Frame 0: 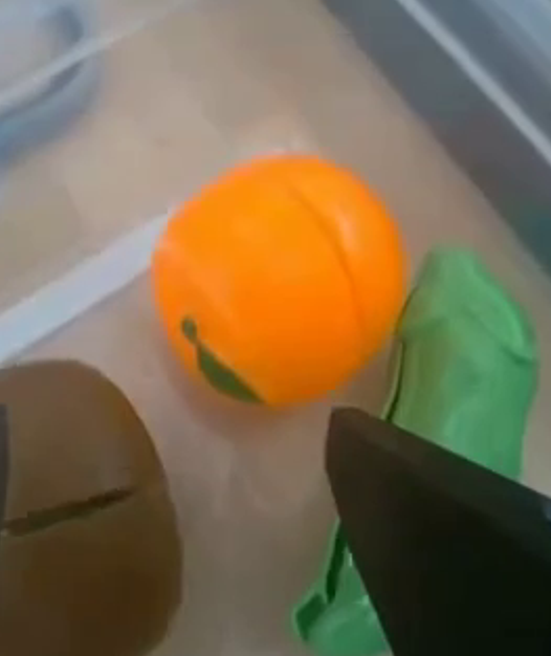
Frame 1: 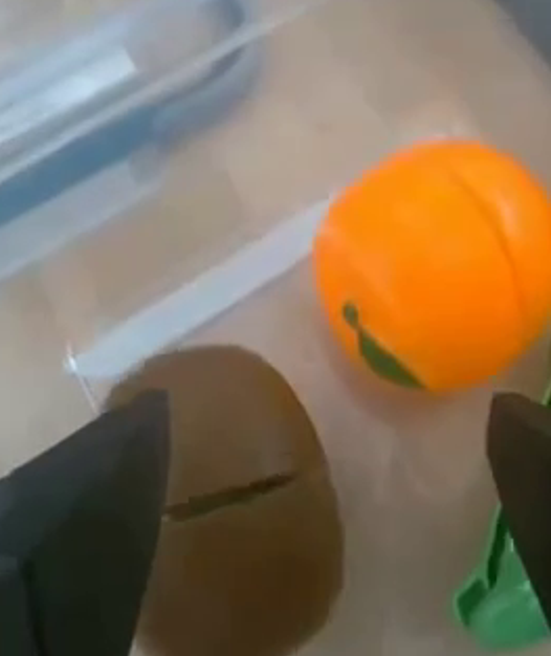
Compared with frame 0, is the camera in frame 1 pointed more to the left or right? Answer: left
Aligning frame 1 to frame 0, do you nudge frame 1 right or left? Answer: left
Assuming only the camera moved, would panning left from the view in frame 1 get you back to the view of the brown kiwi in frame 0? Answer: no
